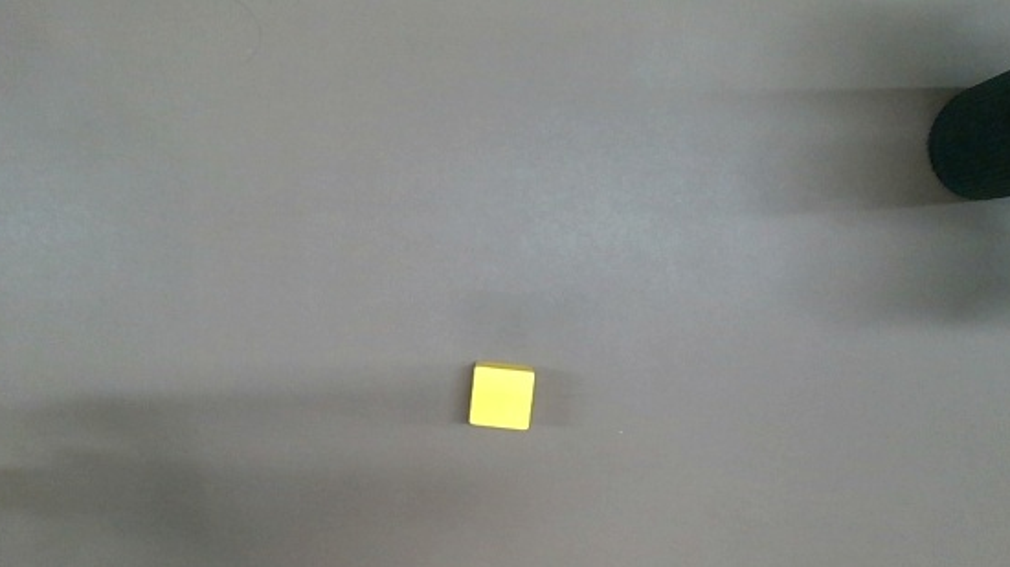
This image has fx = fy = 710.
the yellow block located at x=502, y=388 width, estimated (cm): 4.8
